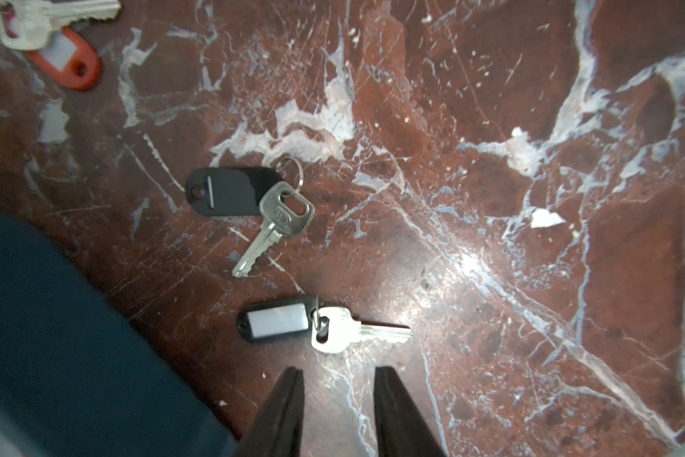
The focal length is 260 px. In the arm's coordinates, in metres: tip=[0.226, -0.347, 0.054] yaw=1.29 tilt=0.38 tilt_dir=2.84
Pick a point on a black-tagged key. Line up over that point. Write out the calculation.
Black-tagged key: at (321, 328)
Spot straight below the gripper: (337, 328)
Gap right in the image ~ -0.009 m
Gap up in the image ~ 0.000 m
Image right, in the arm's axes = (cos(yaw), sin(yaw)) = (cos(1.29), sin(1.29)) = (0.277, 0.961)
Image up, in the arm's axes = (-sin(yaw), cos(yaw)) = (-0.961, 0.277)
Move = gap right * image right + gap up * image up = -0.009 * (0.277, 0.961) + 0.000 * (-0.961, 0.277) = (-0.002, -0.009) m
New position = tip + move = (0.226, -0.347) + (-0.002, -0.009) = (0.224, -0.356) m
Distance to move = sqrt((-0.002)**2 + (-0.009)**2) = 0.009 m
Lined up before moving (within 0.02 m)? 0.009 < 0.02, so yes
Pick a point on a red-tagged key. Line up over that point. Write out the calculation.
Red-tagged key: at (30, 30)
Spot straight below the gripper: (337, 328)
Gap right in the image ~ -0.139 m
Gap up in the image ~ 0.135 m
Image right, in the arm's axes = (cos(yaw), sin(yaw)) = (cos(1.29), sin(1.29)) = (0.277, 0.961)
Image up, in the arm's axes = (-sin(yaw), cos(yaw)) = (-0.961, 0.277)
Move = gap right * image right + gap up * image up = -0.139 * (0.277, 0.961) + 0.135 * (-0.961, 0.277) = (-0.168, -0.096) m
New position = tip + move = (0.226, -0.347) + (-0.168, -0.096) = (0.058, -0.443) m
Distance to move = sqrt((-0.168)**2 + (-0.096)**2) = 0.193 m
Lined up before moving (within 0.02 m)? 0.193 >= 0.02, so no
